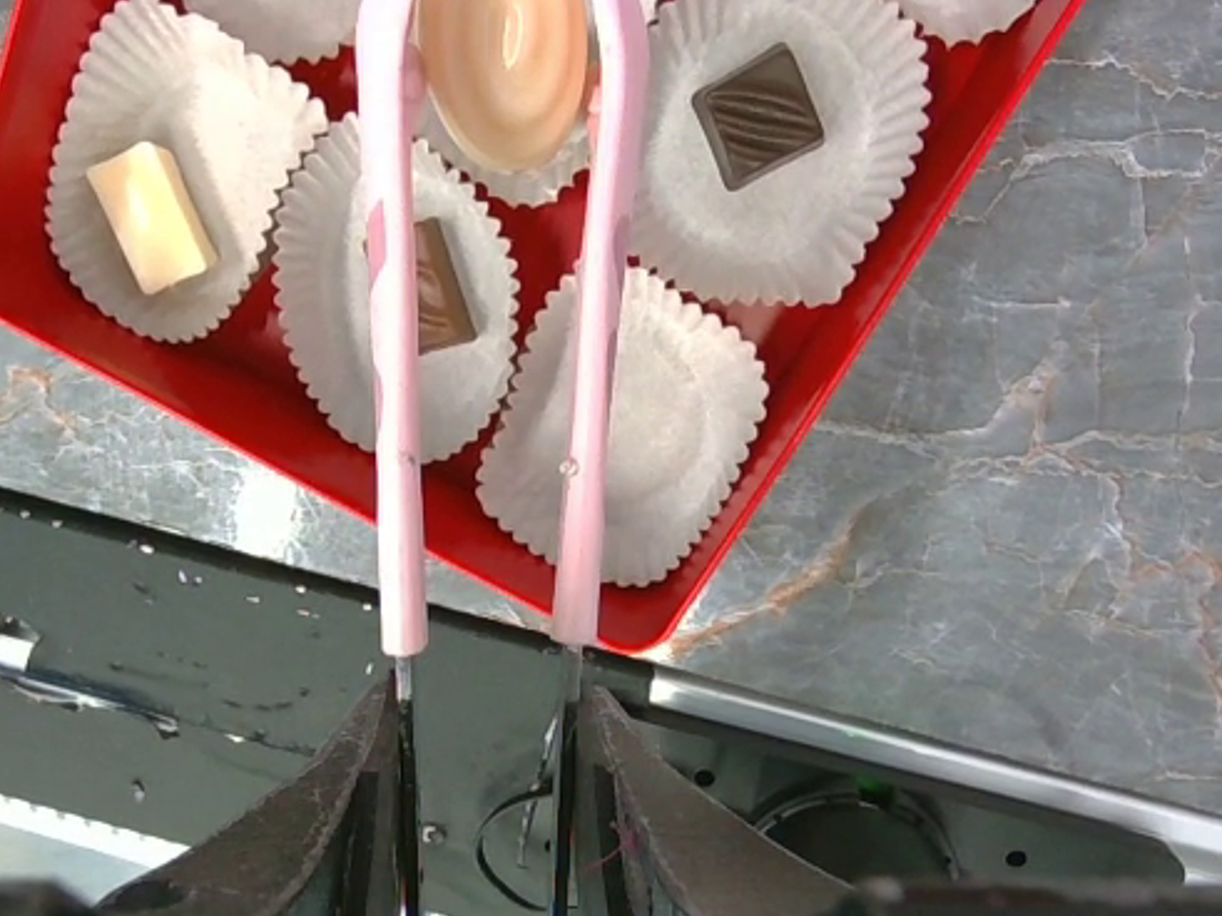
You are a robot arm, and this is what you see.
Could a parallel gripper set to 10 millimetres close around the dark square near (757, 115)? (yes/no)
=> no
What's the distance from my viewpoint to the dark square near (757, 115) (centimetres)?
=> approx. 24.0 centimetres
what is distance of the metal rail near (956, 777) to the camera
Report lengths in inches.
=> approx. 11.9 inches
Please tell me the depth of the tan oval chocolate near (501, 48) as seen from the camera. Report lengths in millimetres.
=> approx. 134 millimetres
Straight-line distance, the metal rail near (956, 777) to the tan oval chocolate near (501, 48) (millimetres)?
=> approx. 262 millimetres
